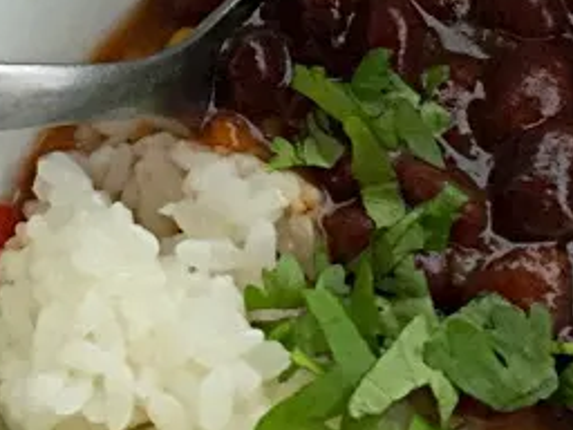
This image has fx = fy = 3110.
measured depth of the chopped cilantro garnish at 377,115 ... 354 mm
